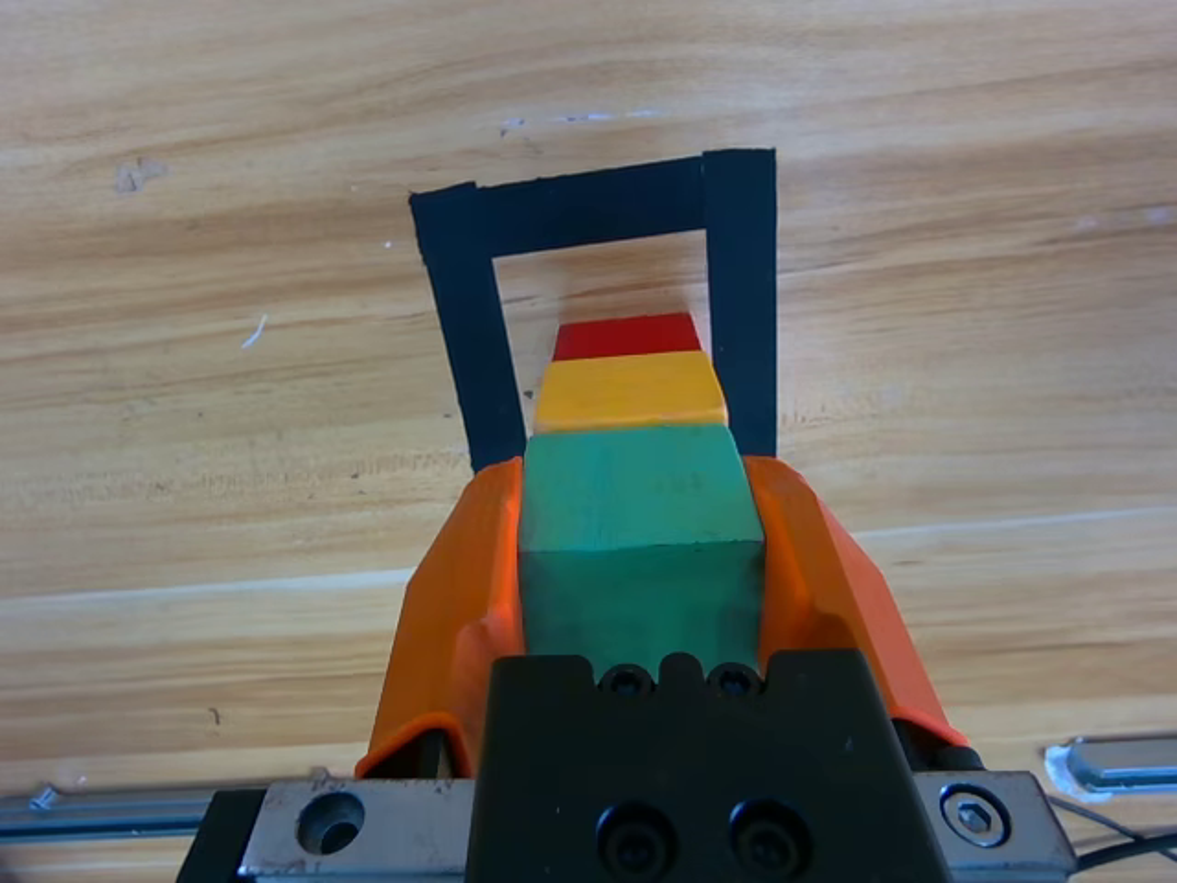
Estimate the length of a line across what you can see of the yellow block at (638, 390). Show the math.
Real span ≈ 3.8 cm
Opposite edges: (541, 396), (719, 386)
Span in the image = sqrt((719 - 541)^2 + (396 - 386)^2) = 178 px
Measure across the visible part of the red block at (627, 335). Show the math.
Real span ≈ 3.9 cm
Opposite edges: (558, 341), (694, 331)
Span in the image = sqrt((694 - 558)^2 + (341 - 331)^2) = 136 px
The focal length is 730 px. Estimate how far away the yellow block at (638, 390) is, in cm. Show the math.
Distance from the camera = focal length * real span / span in the image = 730 * 3.8 / 178 = 15.6 cm
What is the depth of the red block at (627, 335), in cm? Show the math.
Distance from the camera = focal length * real span / span in the image = 730 * 3.9 / 136 = 20.9 cm
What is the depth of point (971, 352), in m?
0.220
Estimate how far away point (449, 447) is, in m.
0.243
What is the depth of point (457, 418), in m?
0.237
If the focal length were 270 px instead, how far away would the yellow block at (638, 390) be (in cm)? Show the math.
Distance from the camera = focal length * real span / span in the image = 270 * 3.8 / 178 = 5.8 cm
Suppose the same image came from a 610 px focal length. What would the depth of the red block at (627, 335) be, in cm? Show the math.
Distance from the camera = focal length * real span / span in the image = 610 * 3.9 / 136 = 17.5 cm
